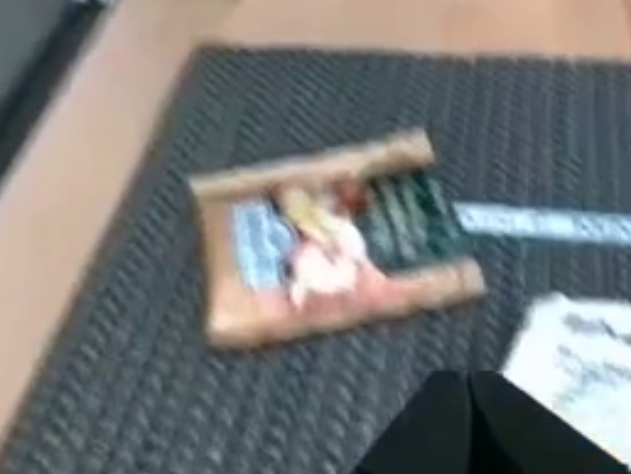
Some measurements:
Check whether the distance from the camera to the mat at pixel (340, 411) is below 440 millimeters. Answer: Yes.
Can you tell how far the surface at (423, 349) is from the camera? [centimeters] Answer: 21 centimeters.
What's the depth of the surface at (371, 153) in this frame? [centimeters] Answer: 26 centimeters.
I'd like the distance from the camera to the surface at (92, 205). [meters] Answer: 0.26 meters.
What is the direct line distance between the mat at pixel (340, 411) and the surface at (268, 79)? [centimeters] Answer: 14 centimeters.
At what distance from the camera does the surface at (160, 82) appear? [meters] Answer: 0.31 meters.
